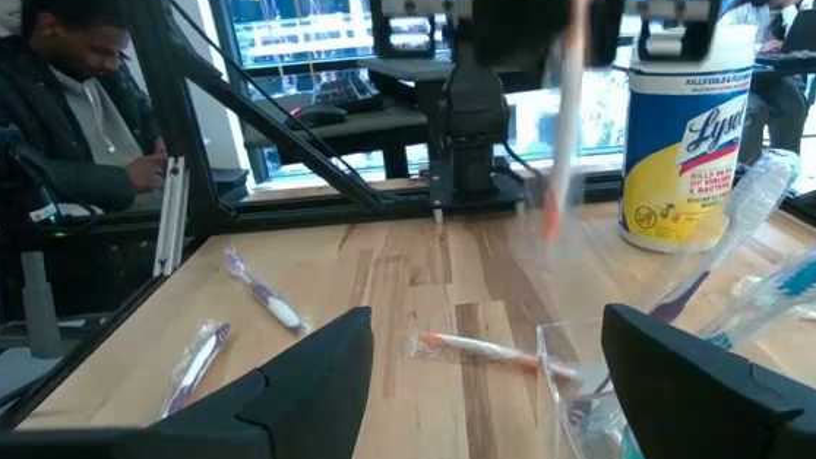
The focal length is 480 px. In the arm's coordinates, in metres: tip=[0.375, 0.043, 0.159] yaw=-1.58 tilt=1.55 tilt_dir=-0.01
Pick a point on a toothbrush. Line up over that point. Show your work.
Toothbrush: at (813, 278)
Going straight down, the gripper lands: below the image
Error right in the image ≈ 0.115 m
Error up in the image ≈ 0.053 m
Image right, in the arm's axes = (cos(yaw), sin(yaw)) = (cos(-1.58), sin(-1.58)) = (-0.009, -1.000)
Image up, in the arm's axes = (-sin(yaw), cos(yaw)) = (1.000, -0.009)
Move = error right × image right + error up × image up = 0.115 × (-0.009, -1.000) + 0.053 × (1.000, -0.009) = (0.052, -0.115) m
New position = tip + move = (0.375, 0.043) + (0.052, -0.115) = (0.427, -0.072) m
Length of the move = √(0.052² + (-0.115)²) = 0.126 m
Already lined up (within 0.02 m)? 0.126 ≥ 0.02, so no
